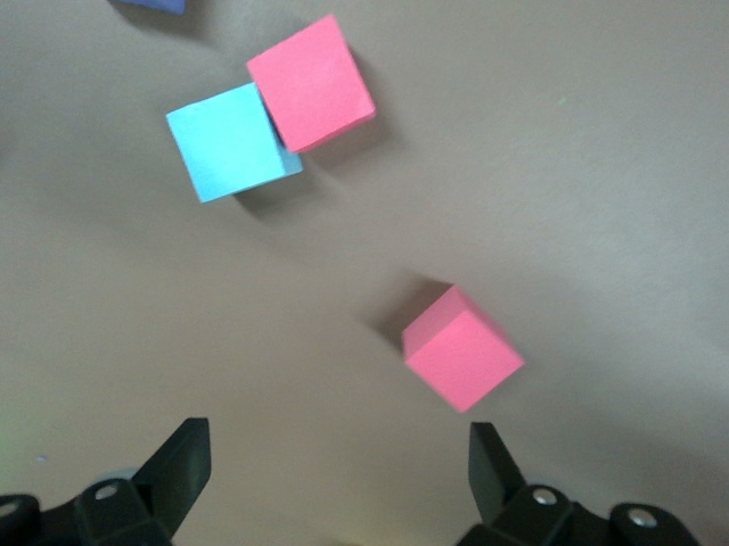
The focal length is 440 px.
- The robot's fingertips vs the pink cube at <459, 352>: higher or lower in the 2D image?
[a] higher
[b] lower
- [b]
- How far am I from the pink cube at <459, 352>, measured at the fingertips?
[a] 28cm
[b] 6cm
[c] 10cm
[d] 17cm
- [d]
